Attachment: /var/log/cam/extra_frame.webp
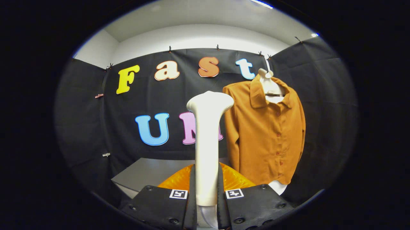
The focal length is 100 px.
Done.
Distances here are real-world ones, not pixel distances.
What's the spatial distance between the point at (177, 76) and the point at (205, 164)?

92.9 cm.

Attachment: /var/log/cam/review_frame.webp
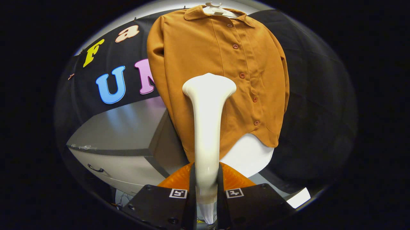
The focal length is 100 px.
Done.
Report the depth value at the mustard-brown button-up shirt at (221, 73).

23.8 cm.

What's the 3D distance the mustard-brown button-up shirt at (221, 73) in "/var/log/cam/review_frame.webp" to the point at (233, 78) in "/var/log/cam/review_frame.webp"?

3.6 cm.

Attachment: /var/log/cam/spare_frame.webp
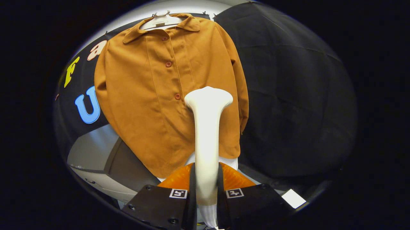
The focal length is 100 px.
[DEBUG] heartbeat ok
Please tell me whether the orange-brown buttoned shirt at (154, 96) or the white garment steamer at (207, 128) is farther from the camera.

The orange-brown buttoned shirt.

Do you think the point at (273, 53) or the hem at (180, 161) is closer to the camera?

The hem at (180, 161).

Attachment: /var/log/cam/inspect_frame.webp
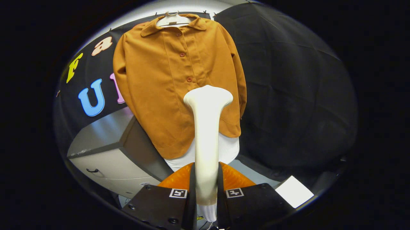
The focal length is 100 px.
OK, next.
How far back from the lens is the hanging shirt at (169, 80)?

28.5 cm.

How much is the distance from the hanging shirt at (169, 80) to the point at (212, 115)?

22.5 cm.

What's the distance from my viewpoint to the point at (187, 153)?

42.5 cm.

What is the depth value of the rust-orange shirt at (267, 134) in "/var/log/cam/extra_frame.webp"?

35.9 cm.

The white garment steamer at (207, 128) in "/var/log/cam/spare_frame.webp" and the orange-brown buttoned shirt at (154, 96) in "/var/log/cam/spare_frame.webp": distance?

18.0 cm.

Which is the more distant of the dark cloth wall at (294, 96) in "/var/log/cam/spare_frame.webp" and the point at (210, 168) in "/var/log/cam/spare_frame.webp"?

The dark cloth wall at (294, 96) in "/var/log/cam/spare_frame.webp".

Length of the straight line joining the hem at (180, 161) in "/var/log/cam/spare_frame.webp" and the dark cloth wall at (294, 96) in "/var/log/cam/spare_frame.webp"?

64.6 cm.

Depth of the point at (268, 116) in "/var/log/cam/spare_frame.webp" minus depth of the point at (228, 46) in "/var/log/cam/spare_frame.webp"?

35.5 cm.

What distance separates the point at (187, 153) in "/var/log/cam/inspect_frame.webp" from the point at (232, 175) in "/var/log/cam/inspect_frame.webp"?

35.9 cm.

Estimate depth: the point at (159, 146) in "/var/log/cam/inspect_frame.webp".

35.5 cm.

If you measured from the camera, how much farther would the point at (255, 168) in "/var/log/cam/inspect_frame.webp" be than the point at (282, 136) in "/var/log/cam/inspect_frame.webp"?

38.0 cm.

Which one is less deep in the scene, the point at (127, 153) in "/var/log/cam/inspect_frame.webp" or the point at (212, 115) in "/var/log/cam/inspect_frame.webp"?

The point at (212, 115) in "/var/log/cam/inspect_frame.webp".

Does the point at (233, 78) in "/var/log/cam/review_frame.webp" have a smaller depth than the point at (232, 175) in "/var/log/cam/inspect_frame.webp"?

No.

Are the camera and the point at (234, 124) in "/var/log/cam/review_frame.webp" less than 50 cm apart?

Yes.

